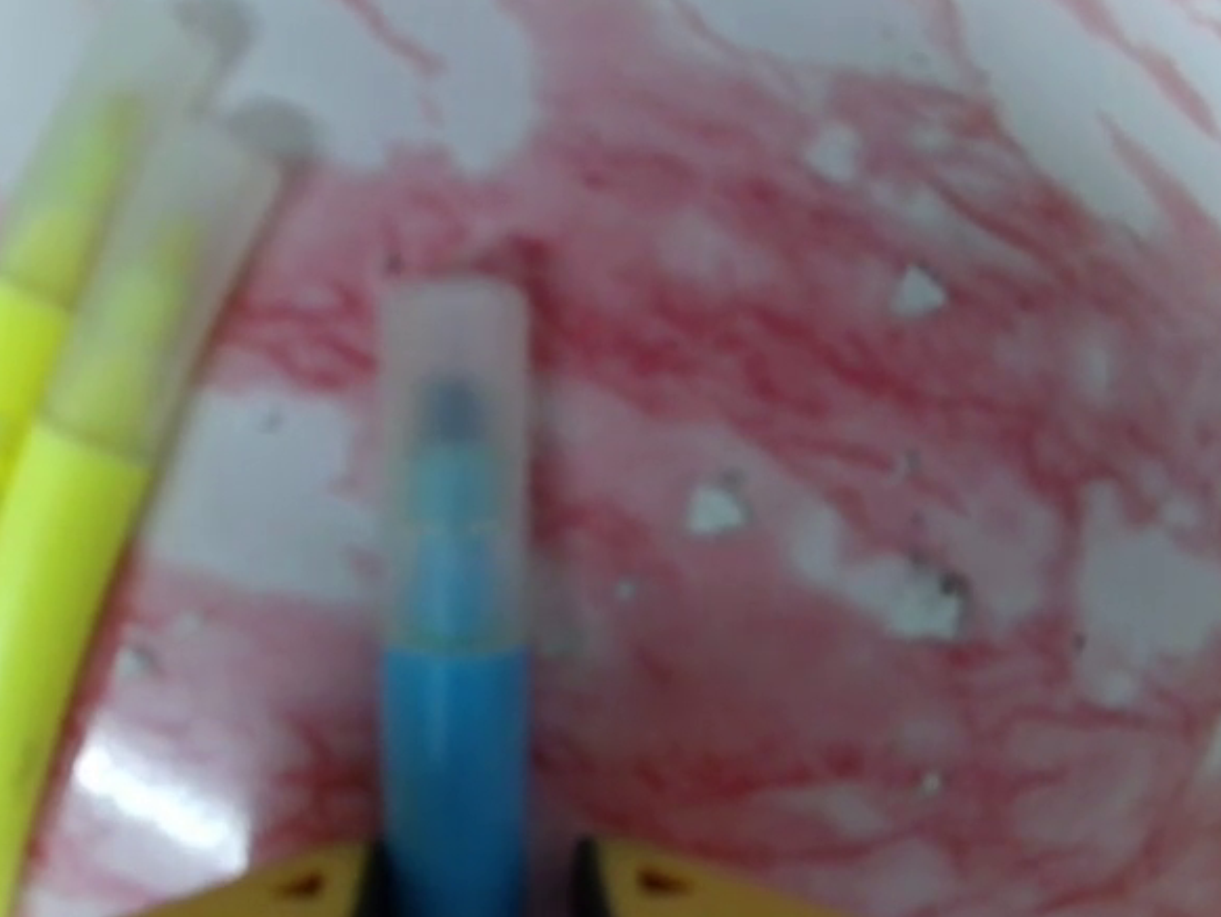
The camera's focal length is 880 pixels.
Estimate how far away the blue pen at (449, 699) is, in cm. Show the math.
True size ≈ 1.4 cm
Opposite edges: (382, 699), (525, 699)
Size in the image = 525 - 382 = 143 px
Distance from the camera = focal length · true size / size in the image = 880 · 1.4 / 143 = 8.6 cm
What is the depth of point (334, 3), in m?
0.10
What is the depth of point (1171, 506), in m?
0.09
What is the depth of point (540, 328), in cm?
9.5
